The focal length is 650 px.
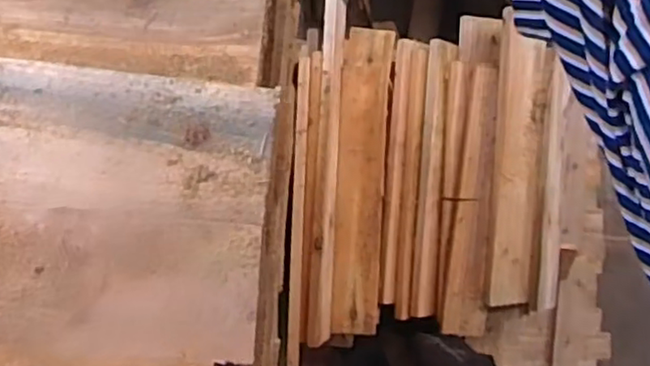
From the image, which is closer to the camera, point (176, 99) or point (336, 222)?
point (176, 99)

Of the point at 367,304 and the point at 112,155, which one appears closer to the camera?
the point at 112,155

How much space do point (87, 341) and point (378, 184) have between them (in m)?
0.83

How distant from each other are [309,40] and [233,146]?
809mm

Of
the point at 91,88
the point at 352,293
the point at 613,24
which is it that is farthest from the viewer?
the point at 352,293

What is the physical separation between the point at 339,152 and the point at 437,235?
0.24m

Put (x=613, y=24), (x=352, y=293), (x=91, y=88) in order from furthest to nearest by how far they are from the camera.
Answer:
(x=352, y=293)
(x=91, y=88)
(x=613, y=24)

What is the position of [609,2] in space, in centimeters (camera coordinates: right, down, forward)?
(11.3, -7.2, 25.6)

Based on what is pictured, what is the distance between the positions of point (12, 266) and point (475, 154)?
0.94 meters

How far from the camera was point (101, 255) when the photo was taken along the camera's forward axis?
0.37 metres

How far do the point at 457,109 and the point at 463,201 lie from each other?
0.17 metres

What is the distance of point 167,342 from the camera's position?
0.38m

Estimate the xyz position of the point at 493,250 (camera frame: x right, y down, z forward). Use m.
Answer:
(0.307, 0.123, 1.176)

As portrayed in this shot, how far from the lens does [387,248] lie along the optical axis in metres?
1.19

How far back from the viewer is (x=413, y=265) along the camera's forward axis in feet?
3.91

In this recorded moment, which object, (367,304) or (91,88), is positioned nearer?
(91,88)

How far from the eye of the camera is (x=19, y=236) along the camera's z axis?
0.37m

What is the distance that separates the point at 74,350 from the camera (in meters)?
0.37

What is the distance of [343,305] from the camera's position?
1153 mm

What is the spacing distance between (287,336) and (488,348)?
18.90 inches

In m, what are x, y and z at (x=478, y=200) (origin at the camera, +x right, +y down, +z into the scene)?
(0.278, 0.032, 1.171)

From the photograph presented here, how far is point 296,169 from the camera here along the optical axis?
1078 mm

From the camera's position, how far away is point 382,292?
119.3 cm
